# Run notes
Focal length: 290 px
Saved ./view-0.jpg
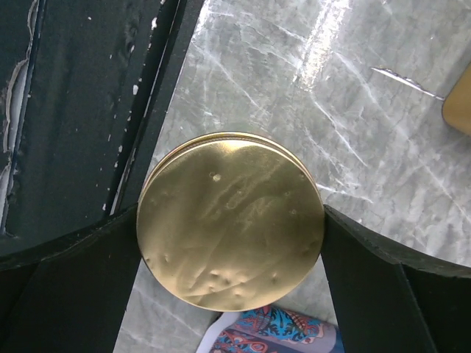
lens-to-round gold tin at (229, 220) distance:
114 millimetres.
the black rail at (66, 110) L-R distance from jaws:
Left by 101 millimetres.
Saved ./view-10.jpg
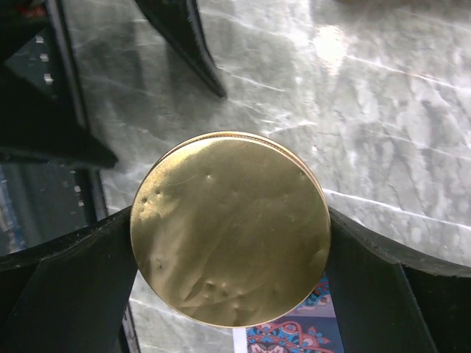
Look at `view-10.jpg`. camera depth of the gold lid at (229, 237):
112 millimetres.
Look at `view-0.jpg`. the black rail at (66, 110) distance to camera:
173 millimetres.
